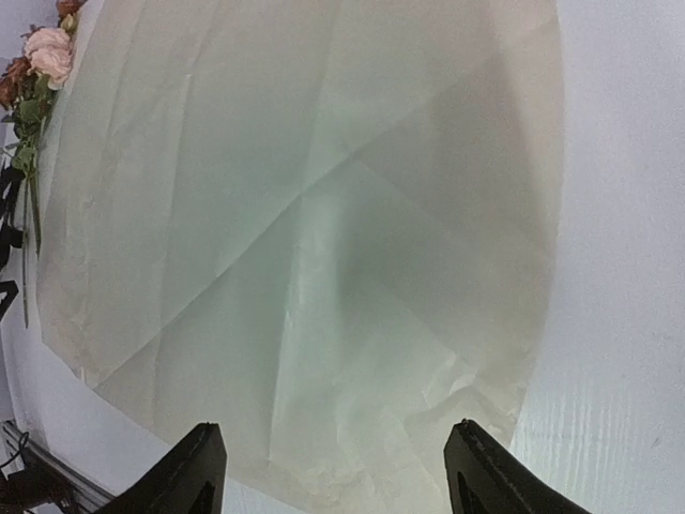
Q: Given 130 millimetres, is the surface at (138, 311) nearer the camera than that? Answer yes or no.
A: no
Q: From where the camera is, is the surface at (550, 480) the more distant one compared to the surface at (261, 284)? Answer yes or no.
A: no
Q: What's the depth of the surface at (487, 374) in this frame? Answer in a sentence.
A: From the viewpoint of this photo, the surface at (487, 374) is 182 millimetres away.
Q: Compared with the surface at (506, 346), is the surface at (37, 148) closer to the camera? Answer yes or no.
A: no
Q: Distance of the surface at (521, 168) from camera < 400 millimetres? Answer yes or no.
A: yes
